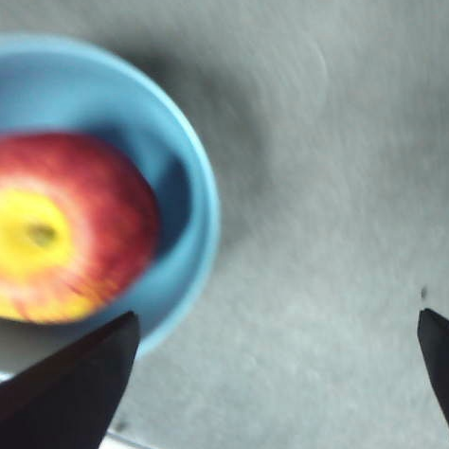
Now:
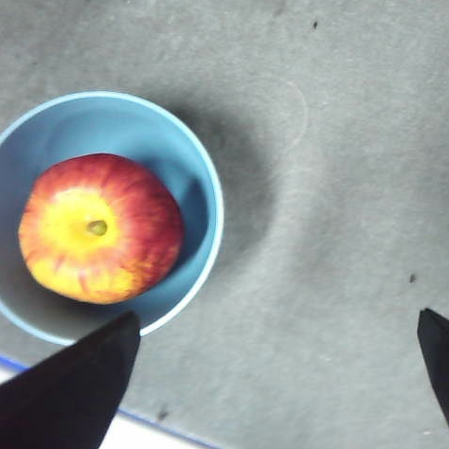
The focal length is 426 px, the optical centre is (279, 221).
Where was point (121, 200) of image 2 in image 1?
[75, 201]
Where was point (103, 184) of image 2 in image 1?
[50, 178]
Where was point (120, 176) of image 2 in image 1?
[74, 167]
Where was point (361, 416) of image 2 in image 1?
[347, 435]
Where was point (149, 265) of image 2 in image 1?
[112, 284]
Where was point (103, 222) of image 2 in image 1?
[50, 229]
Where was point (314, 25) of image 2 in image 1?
out of view
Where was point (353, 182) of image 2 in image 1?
[370, 174]
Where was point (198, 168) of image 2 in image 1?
[182, 150]
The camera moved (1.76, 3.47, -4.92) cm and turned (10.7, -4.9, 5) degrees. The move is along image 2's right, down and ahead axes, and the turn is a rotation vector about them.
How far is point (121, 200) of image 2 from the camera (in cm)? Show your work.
In image 1: (75, 201)
Lens distortion: small
Corrected for the turn = (75, 201) rotated by (-10.7, 4.9, -5) degrees = (118, 296)
Disparity in y = 296 − 200 = 96 px
Pixels from centre = 296 − 221 = 75 px
Depth = (focal length × move down − pixels from centre × move ahead) ÷ disparity = (426 × 3.47 − 75 × (-4.92)) ÷ 96 = (1478.22 − (-369)) ÷ 96 = 1847.22 ÷ 96 = 19.2 cm
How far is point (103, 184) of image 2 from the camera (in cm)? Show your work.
In image 1: (50, 178)
Lens distortion: small
Corrected for the turn = (50, 178) rotated by (-10.7, 4.9, -5) degrees = (95, 276)
Disparity in y = 276 − 184 = 92 px
Pixels from centre = 276 − 221 = 55 px
Depth = (focal length × move down − pixels from centre × move ahead) ÷ disparity = (426 × 3.47 − 55 × (-4.92)) ÷ 92 = (1478.22 − (-270.6)) ÷ 92 = 1748.82 ÷ 92 = 19.0 cm
